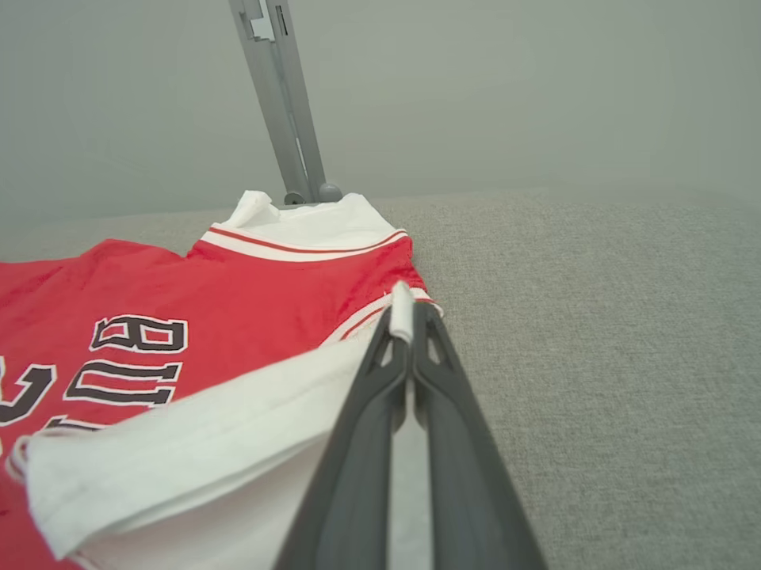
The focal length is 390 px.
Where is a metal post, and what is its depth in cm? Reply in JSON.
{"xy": [282, 96], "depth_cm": 54.1}
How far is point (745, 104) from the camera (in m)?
0.539
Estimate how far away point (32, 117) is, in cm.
55.6
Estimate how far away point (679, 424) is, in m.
0.171
